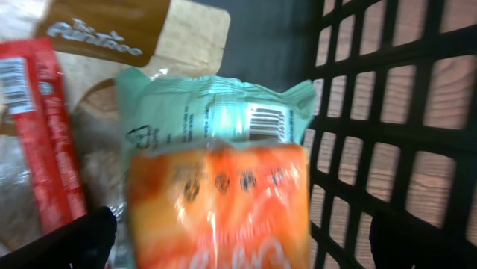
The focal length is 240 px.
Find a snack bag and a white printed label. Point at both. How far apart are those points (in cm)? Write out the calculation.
Snack bag: at (218, 205), depth ~ 6.8 cm
White printed label: at (267, 116), depth ~ 9.9 cm
Gap across the image ~ 3.2 cm
Depth gap = 9.9 - 6.8 = 3.1 cm
Straight-line distance = sqrt(gap across the image**2 + depth gap**2) = sqrt(3.2**2 + 3.1**2) = 4.5 cm
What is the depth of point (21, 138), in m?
0.143
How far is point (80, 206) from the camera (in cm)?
15.0
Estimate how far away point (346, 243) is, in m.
0.133
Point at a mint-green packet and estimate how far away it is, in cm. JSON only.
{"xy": [182, 110], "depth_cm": 9.5}
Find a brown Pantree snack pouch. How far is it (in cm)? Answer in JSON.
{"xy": [101, 29], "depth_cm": 15.4}
